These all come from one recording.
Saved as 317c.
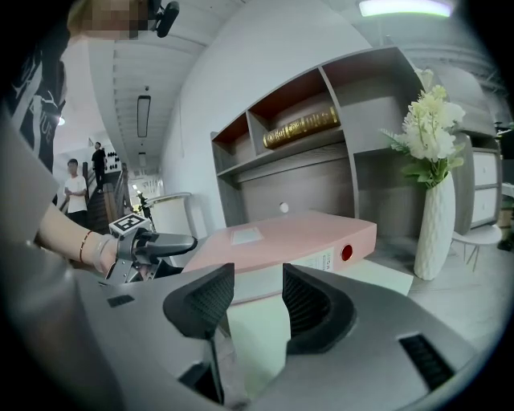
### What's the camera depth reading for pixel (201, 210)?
about 1.281 meters

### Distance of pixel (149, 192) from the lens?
about 3.769 meters

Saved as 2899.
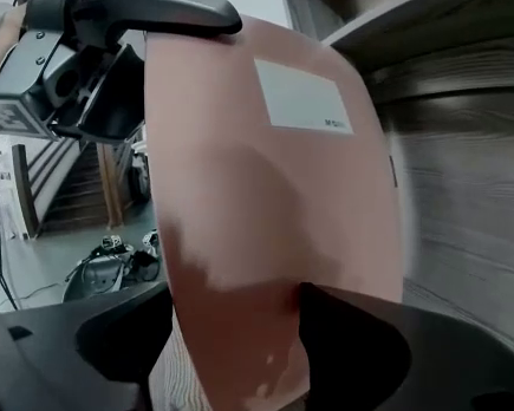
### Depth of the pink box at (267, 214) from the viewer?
about 0.092 meters

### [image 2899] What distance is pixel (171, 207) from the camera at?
about 0.070 meters

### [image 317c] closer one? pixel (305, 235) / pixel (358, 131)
pixel (305, 235)

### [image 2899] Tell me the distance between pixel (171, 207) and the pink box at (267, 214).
about 0.047 meters

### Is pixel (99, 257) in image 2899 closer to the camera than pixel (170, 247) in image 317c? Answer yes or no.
no

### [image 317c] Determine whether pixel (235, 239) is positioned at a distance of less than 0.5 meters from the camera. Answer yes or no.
yes

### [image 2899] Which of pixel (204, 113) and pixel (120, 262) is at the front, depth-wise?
pixel (204, 113)

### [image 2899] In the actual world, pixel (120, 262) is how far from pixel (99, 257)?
about 0.185 meters

